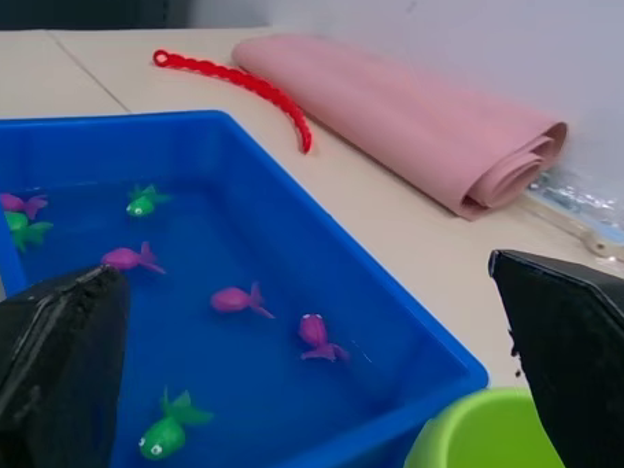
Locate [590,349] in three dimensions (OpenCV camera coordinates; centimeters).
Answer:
(3.7, 1.5, 7.4)

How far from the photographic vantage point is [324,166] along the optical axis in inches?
23.16

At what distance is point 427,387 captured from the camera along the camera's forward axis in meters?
0.287

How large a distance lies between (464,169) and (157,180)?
320 mm

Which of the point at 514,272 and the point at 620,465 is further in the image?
the point at 514,272

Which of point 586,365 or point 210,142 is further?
point 210,142

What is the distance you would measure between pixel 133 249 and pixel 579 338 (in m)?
0.331

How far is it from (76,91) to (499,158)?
0.469 meters

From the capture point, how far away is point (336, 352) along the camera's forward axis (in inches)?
13.02

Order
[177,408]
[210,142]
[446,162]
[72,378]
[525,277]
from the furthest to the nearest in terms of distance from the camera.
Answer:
[446,162]
[210,142]
[177,408]
[525,277]
[72,378]

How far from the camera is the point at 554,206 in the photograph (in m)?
0.634

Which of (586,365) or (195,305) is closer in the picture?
(586,365)

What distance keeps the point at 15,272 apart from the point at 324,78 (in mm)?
535

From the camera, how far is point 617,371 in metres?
0.069

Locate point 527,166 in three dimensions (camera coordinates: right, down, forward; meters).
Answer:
(0.222, -0.069, 0.574)

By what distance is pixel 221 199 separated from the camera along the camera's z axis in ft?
1.461

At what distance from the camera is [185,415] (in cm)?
27.0

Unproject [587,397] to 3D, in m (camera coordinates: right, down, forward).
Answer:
(0.037, 0.022, 0.075)

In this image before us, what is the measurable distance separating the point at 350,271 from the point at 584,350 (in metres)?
0.250

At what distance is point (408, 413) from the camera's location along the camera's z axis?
23.6 cm

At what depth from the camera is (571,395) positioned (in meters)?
0.079

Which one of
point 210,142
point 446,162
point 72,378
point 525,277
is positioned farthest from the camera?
point 446,162
